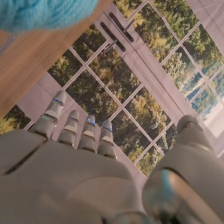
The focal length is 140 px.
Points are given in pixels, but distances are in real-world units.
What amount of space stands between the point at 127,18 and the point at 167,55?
201 millimetres

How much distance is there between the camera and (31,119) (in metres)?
0.49

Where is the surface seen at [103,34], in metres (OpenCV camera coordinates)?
(-0.032, -0.261, 0.517)

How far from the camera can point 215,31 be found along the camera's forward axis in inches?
23.64

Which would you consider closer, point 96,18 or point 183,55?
point 96,18

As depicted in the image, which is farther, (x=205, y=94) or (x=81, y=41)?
(x=205, y=94)

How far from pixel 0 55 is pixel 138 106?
447 millimetres

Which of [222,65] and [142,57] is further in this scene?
[222,65]

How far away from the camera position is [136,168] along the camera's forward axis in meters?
0.58

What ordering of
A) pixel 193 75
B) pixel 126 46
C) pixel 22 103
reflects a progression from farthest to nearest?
pixel 193 75, pixel 126 46, pixel 22 103

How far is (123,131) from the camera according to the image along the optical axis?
557mm

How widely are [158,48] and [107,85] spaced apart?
243mm

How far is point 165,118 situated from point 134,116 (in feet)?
0.44

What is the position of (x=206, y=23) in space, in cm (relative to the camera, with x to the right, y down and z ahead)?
(38.2, -33.0, 59.2)

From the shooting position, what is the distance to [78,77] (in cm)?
51.2

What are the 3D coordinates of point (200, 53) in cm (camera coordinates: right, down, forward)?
(36.2, -22.1, 59.5)

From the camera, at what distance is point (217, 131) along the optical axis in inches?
25.12

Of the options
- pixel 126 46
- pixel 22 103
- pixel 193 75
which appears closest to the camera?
pixel 22 103

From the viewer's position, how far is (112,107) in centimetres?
54.0

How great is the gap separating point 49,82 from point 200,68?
60.6cm

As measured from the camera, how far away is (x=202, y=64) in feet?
1.97

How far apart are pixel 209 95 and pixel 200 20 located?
0.931ft

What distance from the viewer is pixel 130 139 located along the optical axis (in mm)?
566
